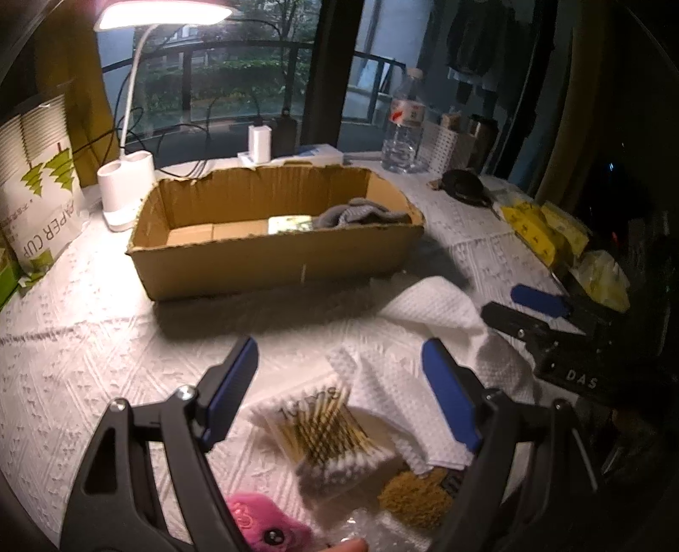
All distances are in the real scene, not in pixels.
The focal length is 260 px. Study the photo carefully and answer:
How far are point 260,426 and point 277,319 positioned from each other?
0.312 feet

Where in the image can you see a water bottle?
(402, 126)

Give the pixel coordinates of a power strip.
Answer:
(293, 155)

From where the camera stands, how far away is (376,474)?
0.405 ft

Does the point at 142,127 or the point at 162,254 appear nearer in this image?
the point at 162,254

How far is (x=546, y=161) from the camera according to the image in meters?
0.602

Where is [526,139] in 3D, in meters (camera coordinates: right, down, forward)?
(0.794, -0.567, 0.770)

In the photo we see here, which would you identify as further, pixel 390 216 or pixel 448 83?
pixel 448 83

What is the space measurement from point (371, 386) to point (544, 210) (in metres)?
0.483

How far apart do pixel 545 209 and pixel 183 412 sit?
1.872 feet

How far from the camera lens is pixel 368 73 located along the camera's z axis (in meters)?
1.732

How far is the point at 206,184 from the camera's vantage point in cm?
24.8

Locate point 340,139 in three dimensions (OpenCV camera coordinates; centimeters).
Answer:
(0.6, -33.1, 58.0)

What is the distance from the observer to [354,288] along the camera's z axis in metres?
0.248

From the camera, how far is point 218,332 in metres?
0.190

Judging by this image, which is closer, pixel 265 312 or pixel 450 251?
pixel 265 312

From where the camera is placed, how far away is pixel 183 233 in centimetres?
25.8

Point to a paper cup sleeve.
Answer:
(39, 187)

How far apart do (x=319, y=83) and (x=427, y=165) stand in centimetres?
30.3

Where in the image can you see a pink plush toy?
[262, 526]

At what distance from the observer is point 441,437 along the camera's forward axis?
4.80 inches

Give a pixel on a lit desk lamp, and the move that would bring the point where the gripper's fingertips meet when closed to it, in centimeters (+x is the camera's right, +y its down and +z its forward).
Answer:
(128, 187), offset (-28.9, -15.5, 12.7)

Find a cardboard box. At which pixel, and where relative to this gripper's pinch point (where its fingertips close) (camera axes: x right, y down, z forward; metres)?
(272, 263), offset (-0.051, -0.044, 0.071)
